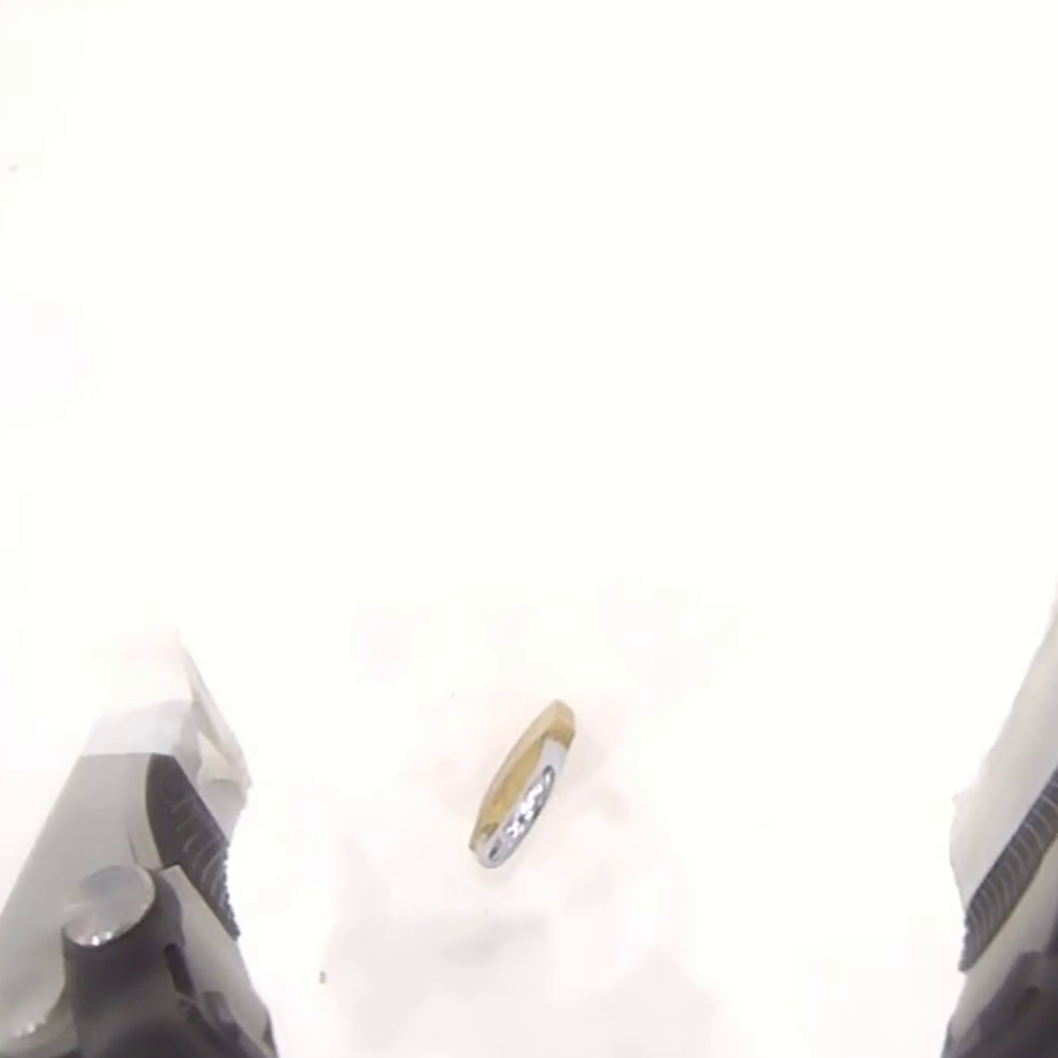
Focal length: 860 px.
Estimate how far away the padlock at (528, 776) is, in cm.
26.4
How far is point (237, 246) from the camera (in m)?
0.260
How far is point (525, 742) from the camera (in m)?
0.270
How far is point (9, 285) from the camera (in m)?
0.254
